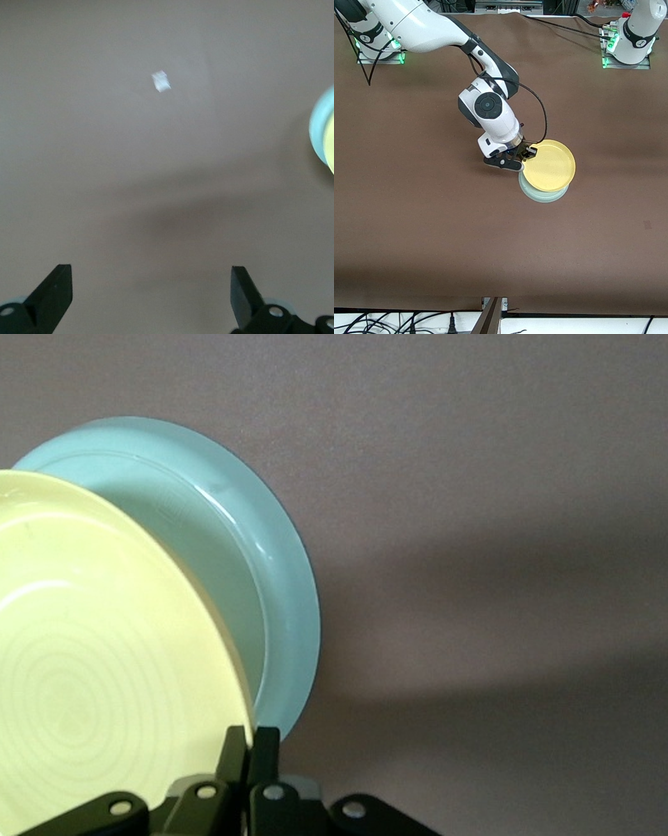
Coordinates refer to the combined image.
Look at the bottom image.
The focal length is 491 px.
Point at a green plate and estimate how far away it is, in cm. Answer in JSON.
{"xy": [249, 565], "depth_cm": 20.4}
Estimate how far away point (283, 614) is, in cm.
20.6
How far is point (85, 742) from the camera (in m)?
0.200
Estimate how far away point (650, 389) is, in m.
0.160
